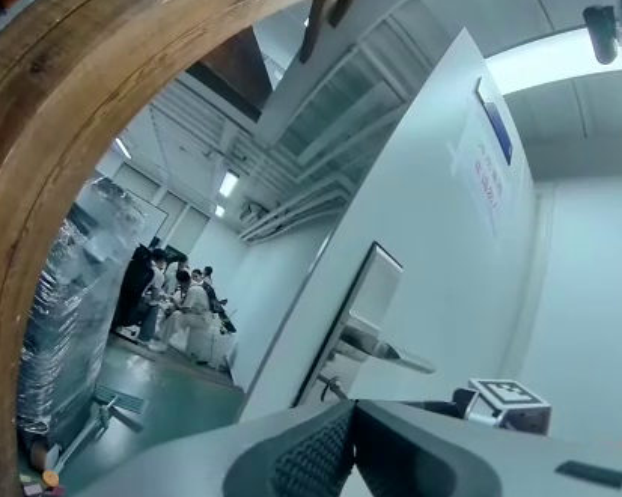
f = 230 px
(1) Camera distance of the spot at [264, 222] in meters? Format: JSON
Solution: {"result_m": 3.93}
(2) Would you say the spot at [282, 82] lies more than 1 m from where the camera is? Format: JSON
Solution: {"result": true}
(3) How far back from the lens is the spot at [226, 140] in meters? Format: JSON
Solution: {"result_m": 2.80}
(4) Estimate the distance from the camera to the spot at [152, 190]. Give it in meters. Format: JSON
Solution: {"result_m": 4.32}
